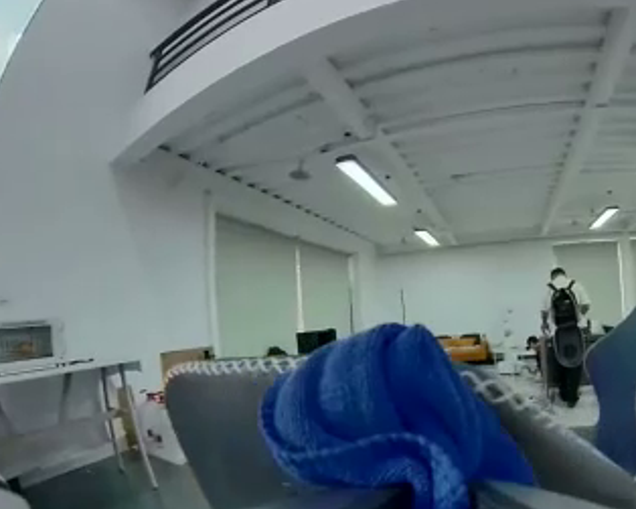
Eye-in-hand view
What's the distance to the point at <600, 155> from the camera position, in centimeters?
248.5 cm.
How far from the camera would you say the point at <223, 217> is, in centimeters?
406.0 cm.
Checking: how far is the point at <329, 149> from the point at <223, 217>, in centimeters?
161.6 cm.
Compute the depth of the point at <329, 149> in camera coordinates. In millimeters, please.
3209 mm.
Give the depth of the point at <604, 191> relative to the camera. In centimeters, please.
318.4 cm.
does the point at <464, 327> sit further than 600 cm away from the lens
No.
